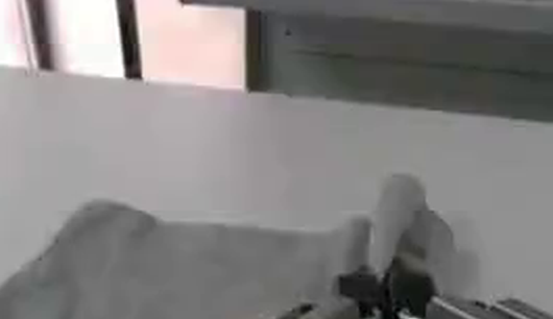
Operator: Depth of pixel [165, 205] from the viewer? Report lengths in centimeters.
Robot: 29.6 centimeters
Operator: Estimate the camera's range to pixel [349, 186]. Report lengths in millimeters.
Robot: 304 millimeters
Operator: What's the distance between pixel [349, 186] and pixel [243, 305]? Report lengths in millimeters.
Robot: 89 millimeters
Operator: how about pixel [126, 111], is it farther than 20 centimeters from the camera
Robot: Yes
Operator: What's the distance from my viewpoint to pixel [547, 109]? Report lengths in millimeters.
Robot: 1214 millimeters
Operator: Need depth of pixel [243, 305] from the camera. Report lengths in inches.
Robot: 9.2 inches
